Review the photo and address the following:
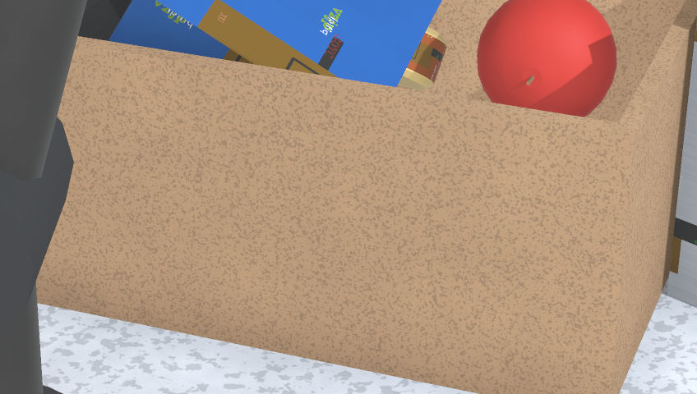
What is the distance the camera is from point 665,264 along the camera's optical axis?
3.813 ft

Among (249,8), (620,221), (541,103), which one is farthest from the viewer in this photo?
(541,103)

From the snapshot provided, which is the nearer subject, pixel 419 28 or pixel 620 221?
pixel 620 221

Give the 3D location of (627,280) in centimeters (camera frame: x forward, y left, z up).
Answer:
(102.8, -14.7, -4.4)

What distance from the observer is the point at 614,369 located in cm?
103.8

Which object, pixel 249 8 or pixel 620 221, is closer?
pixel 620 221

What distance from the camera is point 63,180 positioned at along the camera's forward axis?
919 mm

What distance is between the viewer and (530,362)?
104.7cm

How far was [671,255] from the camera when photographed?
1152 mm

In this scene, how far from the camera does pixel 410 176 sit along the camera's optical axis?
1021mm

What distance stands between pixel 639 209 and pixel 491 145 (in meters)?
0.090

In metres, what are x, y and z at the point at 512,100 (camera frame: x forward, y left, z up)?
(1.161, -0.097, 0.057)

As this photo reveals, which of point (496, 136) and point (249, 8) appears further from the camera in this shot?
point (249, 8)

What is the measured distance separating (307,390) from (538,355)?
12.8 cm

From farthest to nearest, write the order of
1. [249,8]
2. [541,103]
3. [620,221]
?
[541,103] > [249,8] > [620,221]

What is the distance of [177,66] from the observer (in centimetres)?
104.1

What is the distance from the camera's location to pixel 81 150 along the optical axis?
1.086 metres

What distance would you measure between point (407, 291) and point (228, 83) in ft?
0.485

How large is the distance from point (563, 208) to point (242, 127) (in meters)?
0.177

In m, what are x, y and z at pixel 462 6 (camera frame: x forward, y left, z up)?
(1.291, -0.075, 0.126)

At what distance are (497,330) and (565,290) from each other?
0.154 ft

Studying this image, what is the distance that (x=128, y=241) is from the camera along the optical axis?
1.102 m

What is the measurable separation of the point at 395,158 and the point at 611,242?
12.0cm
